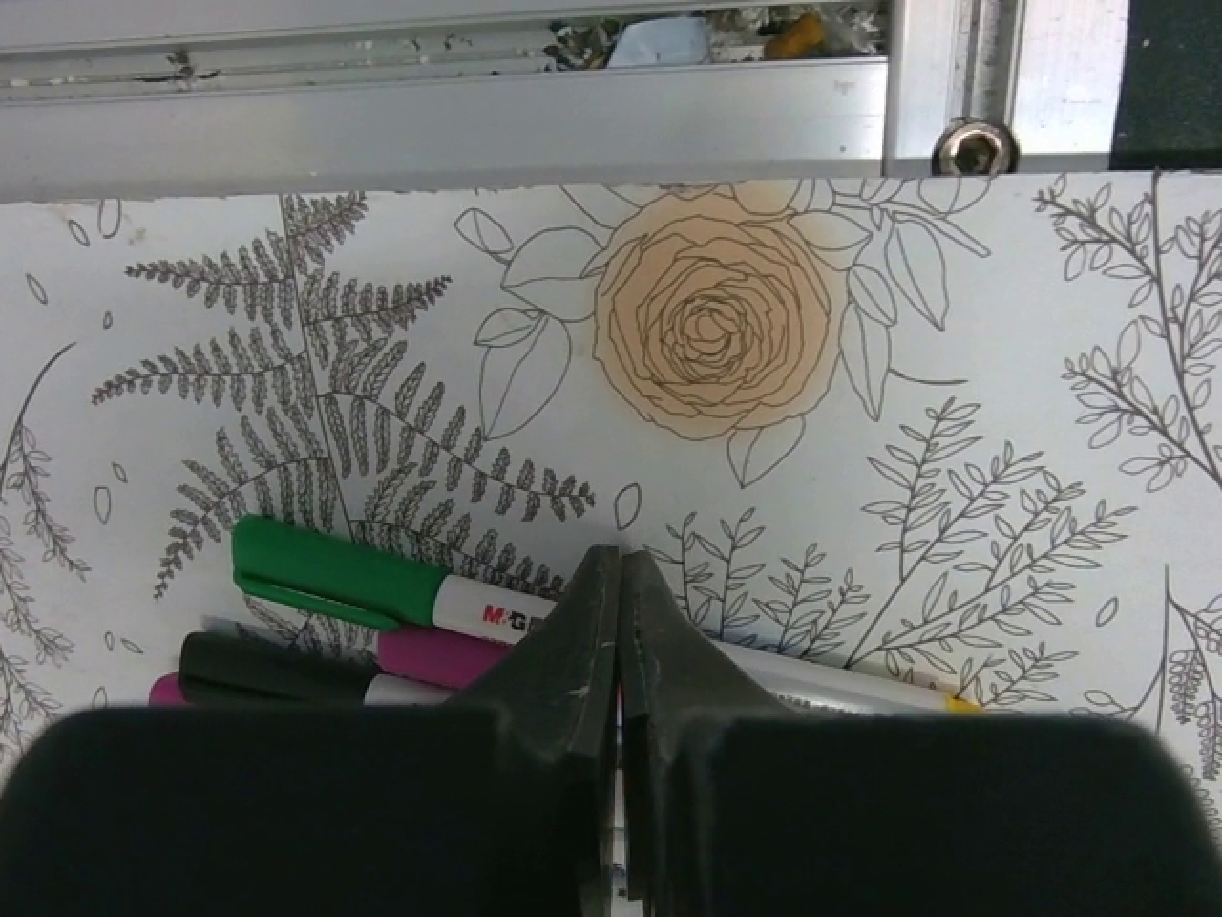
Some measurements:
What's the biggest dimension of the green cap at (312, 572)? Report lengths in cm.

Around 4.0 cm, longest side.

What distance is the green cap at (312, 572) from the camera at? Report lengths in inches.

Roughly 6.0 in.

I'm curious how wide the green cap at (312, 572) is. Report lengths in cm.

My estimate is 1.4 cm.

